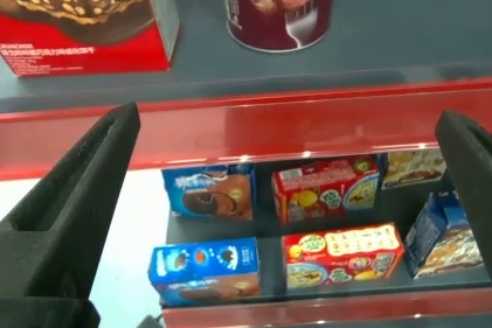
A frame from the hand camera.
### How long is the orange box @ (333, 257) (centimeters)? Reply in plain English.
In the real world, the longest dimension of the orange box @ (333, 257) is about 14.3 cm.

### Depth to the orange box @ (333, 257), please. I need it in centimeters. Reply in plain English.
Looking through the camera, the orange box @ (333, 257) is about 45.6 cm away.

